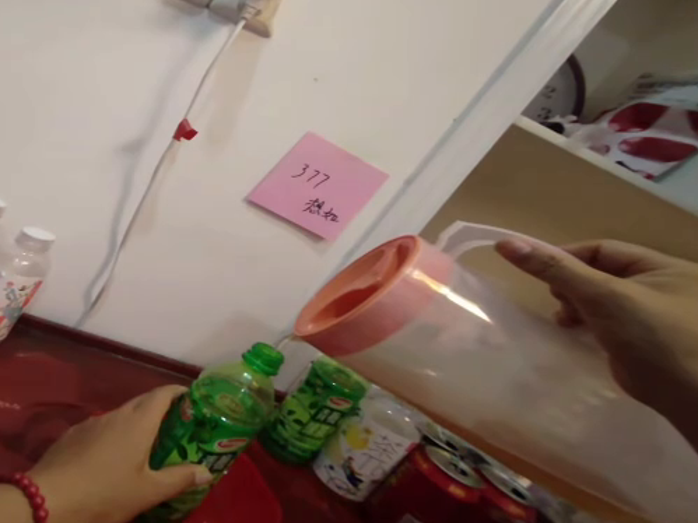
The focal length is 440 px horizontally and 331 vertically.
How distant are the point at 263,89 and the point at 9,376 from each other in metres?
0.51

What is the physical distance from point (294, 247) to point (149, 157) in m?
0.25

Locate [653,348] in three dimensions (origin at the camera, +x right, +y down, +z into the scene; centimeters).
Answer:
(13.0, 4.9, 29.3)

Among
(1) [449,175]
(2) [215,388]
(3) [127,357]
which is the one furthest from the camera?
(1) [449,175]

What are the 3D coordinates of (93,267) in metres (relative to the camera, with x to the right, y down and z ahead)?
(-0.310, 0.020, 0.503)

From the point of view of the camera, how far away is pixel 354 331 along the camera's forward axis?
0.29 metres

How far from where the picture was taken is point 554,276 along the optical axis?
315mm

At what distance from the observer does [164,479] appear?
0.31 meters

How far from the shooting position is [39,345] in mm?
460

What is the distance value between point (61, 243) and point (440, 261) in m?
0.43

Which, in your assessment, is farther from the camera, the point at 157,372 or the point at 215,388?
the point at 157,372

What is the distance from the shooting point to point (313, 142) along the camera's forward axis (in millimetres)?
566

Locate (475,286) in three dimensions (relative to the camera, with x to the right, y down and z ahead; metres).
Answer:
(0.069, 0.016, 0.324)

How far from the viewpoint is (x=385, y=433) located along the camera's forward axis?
549mm

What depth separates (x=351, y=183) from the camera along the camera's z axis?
612mm

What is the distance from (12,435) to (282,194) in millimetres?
442

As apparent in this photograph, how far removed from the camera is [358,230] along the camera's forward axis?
646 millimetres

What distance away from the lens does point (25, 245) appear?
1.270 ft

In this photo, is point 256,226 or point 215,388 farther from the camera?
point 256,226

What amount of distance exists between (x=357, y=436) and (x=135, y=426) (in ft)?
0.97

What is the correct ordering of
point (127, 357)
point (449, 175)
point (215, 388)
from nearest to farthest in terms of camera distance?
1. point (215, 388)
2. point (127, 357)
3. point (449, 175)

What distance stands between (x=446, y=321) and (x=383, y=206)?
37.6 cm
